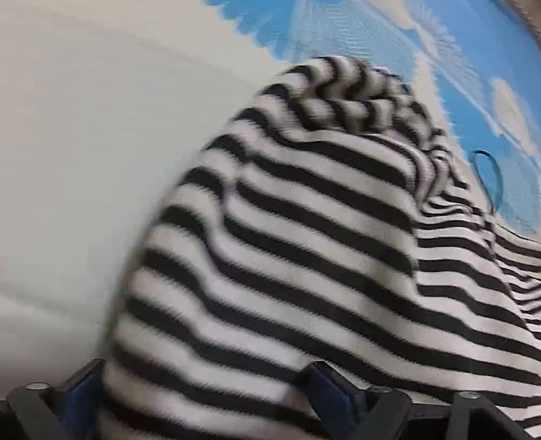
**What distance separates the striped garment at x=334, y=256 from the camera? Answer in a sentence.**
That's 17.6 centimeters.

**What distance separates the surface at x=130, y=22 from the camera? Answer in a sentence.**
That's 21.7 centimeters.

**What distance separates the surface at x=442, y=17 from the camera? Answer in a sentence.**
That's 52.3 centimeters.

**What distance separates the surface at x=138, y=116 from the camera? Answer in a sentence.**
That's 20.0 centimeters.

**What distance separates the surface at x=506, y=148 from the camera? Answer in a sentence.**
That's 47.8 centimeters.

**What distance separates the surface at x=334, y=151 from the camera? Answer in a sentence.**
That's 18.8 centimeters.

